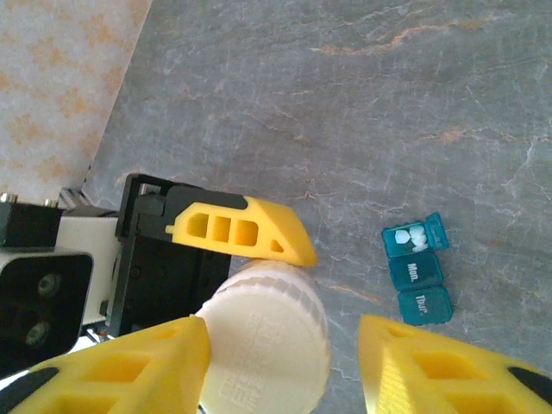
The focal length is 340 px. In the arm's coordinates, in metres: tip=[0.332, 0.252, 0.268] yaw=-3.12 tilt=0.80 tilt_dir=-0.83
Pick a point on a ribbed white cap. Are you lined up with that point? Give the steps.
Ribbed white cap: at (265, 316)
Where the gripper would land, going straight down: (280, 330)
Offset right in the image ≈ -0.001 m
Offset up in the image ≈ 0.005 m
Image right, in the arm's axes = (cos(yaw), sin(yaw)) = (cos(-3.12), sin(-3.12)) = (-1.000, -0.022)
Image up, in the arm's axes = (-sin(yaw), cos(yaw)) = (0.022, -1.000)
Move = offset right × image right + offset up × image up = -0.001 × (-1.000, -0.022) + 0.005 × (0.022, -1.000) = (0.001, -0.005) m
Goal = tip + move = (0.332, 0.252) + (0.001, -0.005) = (0.333, 0.247) m
Distance to move = √(0.001² + (-0.005)²) = 0.005 m
Lined up (within 0.02 m)? 0.005 < 0.02, so yes
